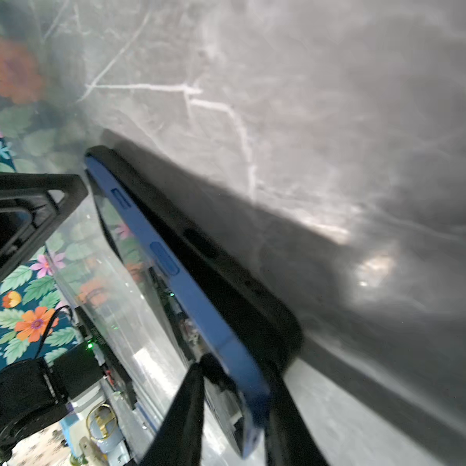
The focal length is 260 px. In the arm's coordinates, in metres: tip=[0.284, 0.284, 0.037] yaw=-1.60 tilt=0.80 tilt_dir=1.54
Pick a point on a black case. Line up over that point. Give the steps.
Black case: pixel (225, 282)
Spot straight below the gripper: (267, 336)
Offset right in the image ~ -0.012 m
Offset up in the image ~ 0.028 m
Image right, in the arm's axes = (cos(yaw), sin(yaw)) = (cos(-1.60), sin(-1.60)) = (-0.029, -1.000)
Image up, in the arm's axes = (-sin(yaw), cos(yaw)) = (1.000, -0.029)
Move = offset right * image right + offset up * image up = -0.012 * (-0.029, -1.000) + 0.028 * (1.000, -0.029) = (0.028, 0.011) m
New position = tip + move = (0.284, 0.284) + (0.028, 0.011) = (0.312, 0.295) m
Distance to move = sqrt(0.028**2 + 0.011**2) = 0.030 m
Lined up already (within 0.02 m)? 0.030 >= 0.02, so no
